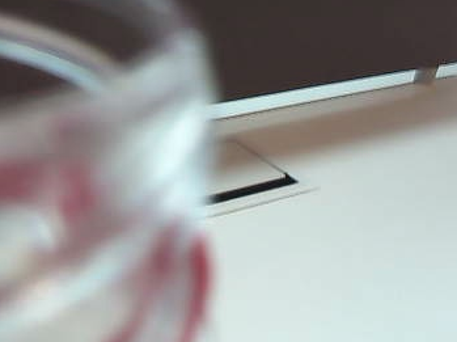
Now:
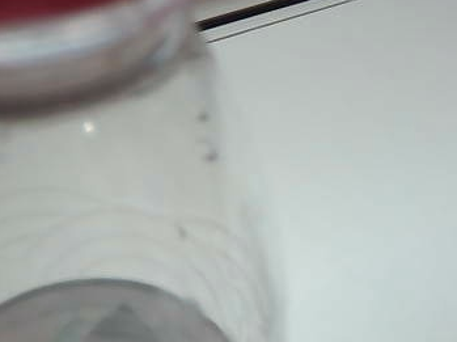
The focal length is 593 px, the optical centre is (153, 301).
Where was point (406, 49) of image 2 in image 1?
[365, 235]
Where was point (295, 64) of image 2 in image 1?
[260, 247]
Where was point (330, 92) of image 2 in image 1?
[296, 275]
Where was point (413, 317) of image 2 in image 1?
out of view
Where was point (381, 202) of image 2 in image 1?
out of view
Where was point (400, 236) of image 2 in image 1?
out of view
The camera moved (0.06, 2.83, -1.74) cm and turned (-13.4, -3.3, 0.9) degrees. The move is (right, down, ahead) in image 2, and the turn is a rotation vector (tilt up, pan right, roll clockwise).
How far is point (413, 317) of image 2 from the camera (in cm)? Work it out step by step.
Match in image 1: out of view, so can't triangulate
Depth by eye ≈ 28.1 cm
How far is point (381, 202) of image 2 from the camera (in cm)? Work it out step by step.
Match in image 1: out of view, so can't triangulate
Depth by eye ≈ 32.8 cm
